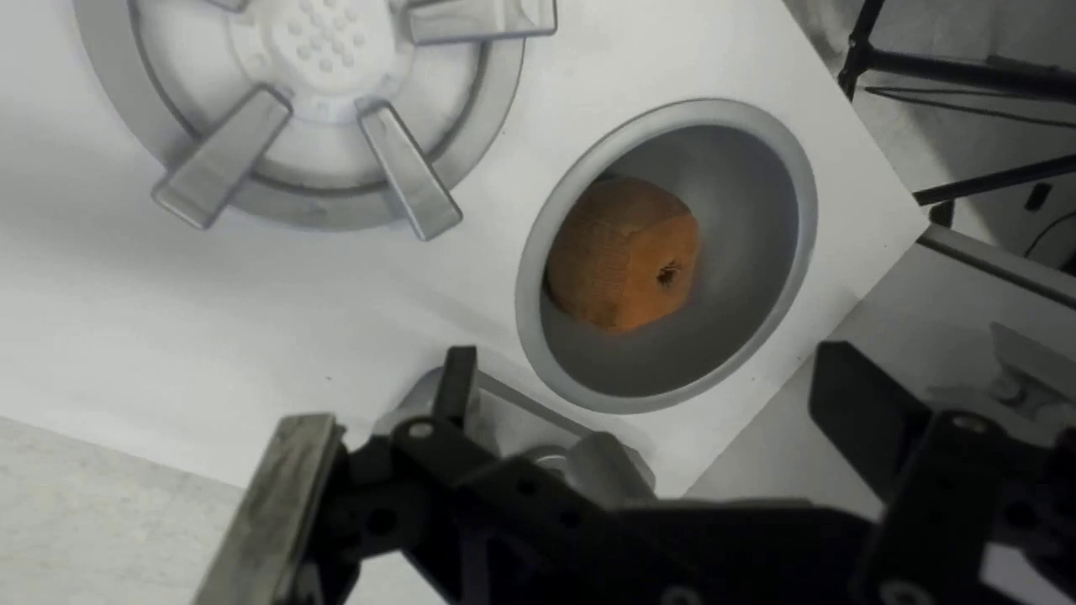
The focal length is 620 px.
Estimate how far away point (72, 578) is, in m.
0.964
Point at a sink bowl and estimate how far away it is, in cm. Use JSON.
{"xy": [793, 276], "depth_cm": 34.4}
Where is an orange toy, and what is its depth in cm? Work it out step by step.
Pixel: (625, 252)
Opposite edges: (595, 327), (656, 185)
Span in the image = sqrt((656 - 595)^2 + (327 - 185)^2) = 155 px
Real span ≈ 8.0 cm
Depth = focal length * real span / span in the image = 620 * 8.0 / 155 = 32.0 cm
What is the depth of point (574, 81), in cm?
25.5
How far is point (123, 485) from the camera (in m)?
0.925
